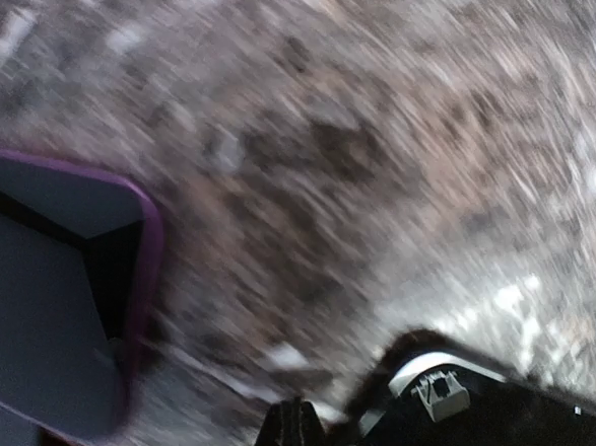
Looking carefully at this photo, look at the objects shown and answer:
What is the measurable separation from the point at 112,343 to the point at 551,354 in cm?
13.7

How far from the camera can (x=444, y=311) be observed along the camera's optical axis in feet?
0.288

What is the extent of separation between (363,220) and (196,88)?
50mm

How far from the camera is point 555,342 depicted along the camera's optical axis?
0.307ft

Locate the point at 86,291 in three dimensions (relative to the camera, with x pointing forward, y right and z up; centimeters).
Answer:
(6.9, -4.9, -1.6)

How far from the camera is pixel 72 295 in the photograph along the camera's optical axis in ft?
0.225

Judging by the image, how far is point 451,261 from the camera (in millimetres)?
85

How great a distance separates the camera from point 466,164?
80 mm

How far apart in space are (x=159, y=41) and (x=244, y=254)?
5.6cm

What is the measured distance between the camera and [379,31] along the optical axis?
7.3 cm

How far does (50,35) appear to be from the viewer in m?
0.067

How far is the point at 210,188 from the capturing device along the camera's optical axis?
0.257 ft

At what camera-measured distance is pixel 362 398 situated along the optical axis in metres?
0.092

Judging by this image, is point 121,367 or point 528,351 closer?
point 121,367

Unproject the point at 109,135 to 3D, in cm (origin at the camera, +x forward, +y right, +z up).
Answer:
(7.4, -4.5, 2.2)

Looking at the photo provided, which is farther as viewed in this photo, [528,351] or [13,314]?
[528,351]

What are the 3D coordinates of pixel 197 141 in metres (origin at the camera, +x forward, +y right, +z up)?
(0.076, -0.023, 0.019)

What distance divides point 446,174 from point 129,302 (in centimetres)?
8.1

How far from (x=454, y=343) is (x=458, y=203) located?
41mm
